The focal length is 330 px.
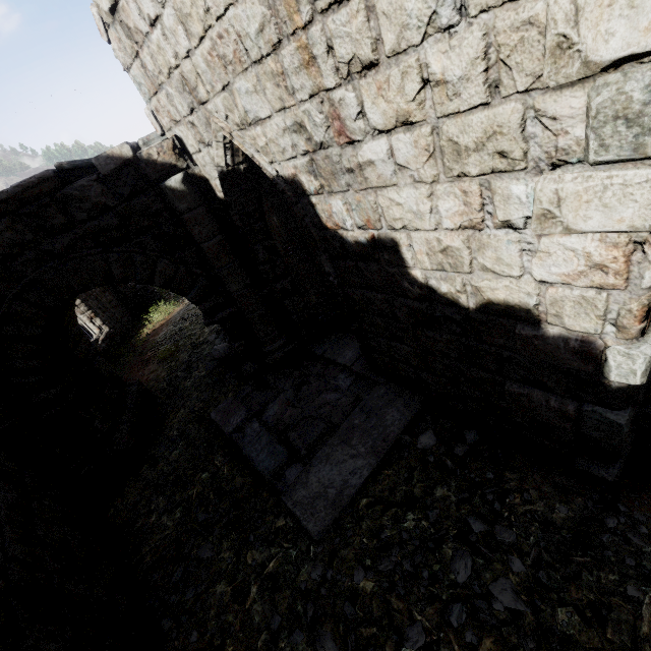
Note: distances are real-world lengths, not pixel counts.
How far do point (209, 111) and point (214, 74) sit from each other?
0.55m

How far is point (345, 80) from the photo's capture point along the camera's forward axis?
8.13 feet

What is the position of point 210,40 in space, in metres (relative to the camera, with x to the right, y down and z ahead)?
(-1.13, -2.79, 3.19)

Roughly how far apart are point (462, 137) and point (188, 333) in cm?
1122

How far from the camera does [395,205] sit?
2.91m

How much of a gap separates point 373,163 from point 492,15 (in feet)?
3.96

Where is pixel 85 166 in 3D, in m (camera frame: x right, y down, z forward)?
(-3.44, -2.29, 4.68)

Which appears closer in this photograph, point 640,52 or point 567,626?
point 640,52

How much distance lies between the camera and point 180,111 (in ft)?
14.5

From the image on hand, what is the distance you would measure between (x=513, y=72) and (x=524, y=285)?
1.41 metres

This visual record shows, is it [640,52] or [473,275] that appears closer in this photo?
[640,52]

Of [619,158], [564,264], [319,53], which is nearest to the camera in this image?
[619,158]

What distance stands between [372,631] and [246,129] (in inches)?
208

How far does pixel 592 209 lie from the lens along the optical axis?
73.7 inches

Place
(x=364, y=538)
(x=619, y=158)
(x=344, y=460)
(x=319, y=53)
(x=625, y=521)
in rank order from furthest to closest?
1. (x=344, y=460)
2. (x=364, y=538)
3. (x=625, y=521)
4. (x=319, y=53)
5. (x=619, y=158)

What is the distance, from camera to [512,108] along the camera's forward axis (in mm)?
1873

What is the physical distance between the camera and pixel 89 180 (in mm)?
4672

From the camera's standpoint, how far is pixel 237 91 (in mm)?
3383

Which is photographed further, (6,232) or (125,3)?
(6,232)

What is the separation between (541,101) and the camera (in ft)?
5.79

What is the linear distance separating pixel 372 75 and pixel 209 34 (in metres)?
1.98

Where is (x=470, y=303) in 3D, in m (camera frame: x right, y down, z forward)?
(1.35, -0.20, 3.04)

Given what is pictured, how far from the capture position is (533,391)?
316 centimetres
